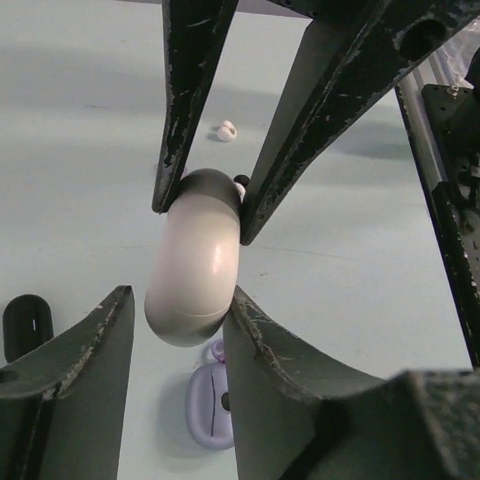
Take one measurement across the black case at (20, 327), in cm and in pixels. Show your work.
Real size ≈ 3.9 cm
Edges: (3, 329), (52, 325)
Size in pixels = √((52 - 3)² + (329 - 325)²) = 49 px
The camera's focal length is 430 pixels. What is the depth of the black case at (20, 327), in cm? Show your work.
Depth = focal length · real size / size in pixels = 430 · 3.9 / 49 = 34.2 cm
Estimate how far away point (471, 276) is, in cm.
42.0
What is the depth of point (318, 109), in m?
0.10
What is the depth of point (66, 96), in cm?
53.6
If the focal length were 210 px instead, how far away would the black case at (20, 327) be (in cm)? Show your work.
Depth = focal length · real size / size in pixels = 210 · 3.9 / 49 = 16.7 cm
